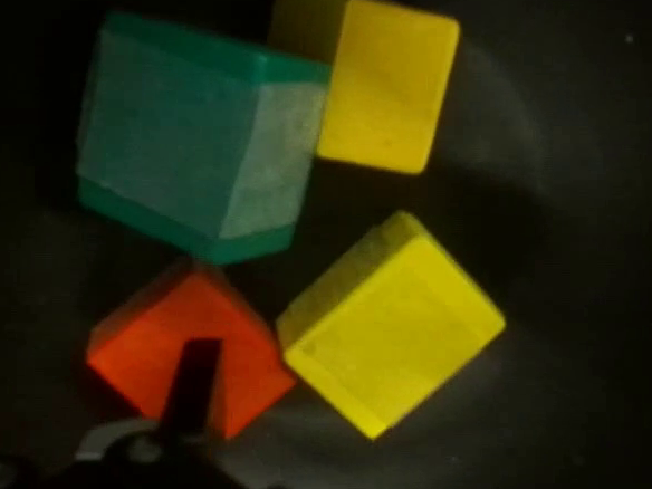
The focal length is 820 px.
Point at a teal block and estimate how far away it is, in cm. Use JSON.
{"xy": [200, 121], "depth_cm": 13.2}
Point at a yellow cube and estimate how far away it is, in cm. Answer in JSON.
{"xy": [394, 319], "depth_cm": 15.4}
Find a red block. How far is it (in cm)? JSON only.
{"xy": [191, 305], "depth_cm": 15.4}
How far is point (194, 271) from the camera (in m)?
0.15
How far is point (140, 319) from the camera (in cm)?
15.4
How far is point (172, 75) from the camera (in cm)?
13.1
